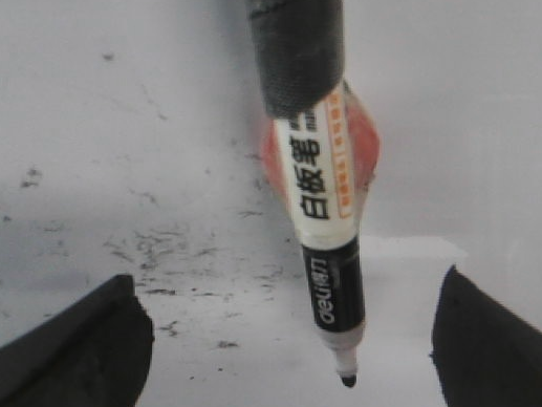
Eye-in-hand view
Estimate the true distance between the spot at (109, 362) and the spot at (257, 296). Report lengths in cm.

About 7.1 centimeters.

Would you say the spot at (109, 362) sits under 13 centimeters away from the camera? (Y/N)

Y.

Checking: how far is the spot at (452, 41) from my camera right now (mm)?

About 121 millimeters.

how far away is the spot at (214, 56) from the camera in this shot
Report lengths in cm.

About 12.2 centimeters.

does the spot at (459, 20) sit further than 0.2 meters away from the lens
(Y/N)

N.

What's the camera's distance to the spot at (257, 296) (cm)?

About 16.4 centimeters.

